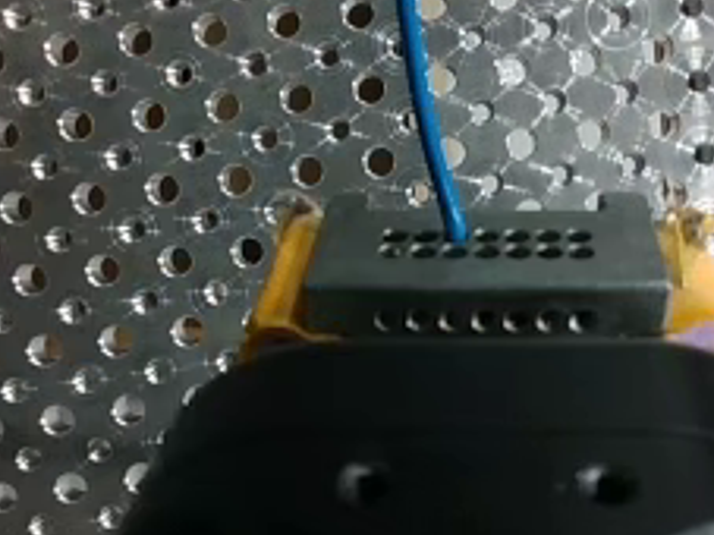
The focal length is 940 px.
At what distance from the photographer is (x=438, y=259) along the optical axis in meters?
0.119

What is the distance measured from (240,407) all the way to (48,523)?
216mm

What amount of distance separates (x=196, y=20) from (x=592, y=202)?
0.119m

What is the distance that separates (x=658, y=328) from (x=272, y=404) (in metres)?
0.053

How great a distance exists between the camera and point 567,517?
0.071 meters

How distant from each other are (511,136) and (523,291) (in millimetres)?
154

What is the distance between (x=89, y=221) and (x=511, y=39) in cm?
12.7

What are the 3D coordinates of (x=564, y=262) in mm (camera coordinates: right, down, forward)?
(26, -1, 117)

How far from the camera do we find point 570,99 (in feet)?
0.846

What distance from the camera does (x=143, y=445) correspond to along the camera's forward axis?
27.6cm

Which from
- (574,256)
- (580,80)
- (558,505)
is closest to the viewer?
(558,505)

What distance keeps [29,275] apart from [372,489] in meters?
0.217

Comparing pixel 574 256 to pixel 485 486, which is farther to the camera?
pixel 574 256

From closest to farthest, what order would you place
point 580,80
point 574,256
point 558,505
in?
1. point 558,505
2. point 574,256
3. point 580,80

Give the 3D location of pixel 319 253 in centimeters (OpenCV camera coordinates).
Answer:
(-0.5, -0.2, 12.2)

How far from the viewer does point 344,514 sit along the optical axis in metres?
0.074

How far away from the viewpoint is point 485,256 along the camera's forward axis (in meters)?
0.121

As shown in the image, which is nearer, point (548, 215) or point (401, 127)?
point (548, 215)

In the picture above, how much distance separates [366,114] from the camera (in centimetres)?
26.2

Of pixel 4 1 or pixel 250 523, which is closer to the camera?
pixel 250 523

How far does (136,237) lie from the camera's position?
0.888ft

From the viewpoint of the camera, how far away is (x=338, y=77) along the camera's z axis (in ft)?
0.859

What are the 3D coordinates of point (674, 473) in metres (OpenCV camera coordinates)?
(0.026, 0.017, 0.075)
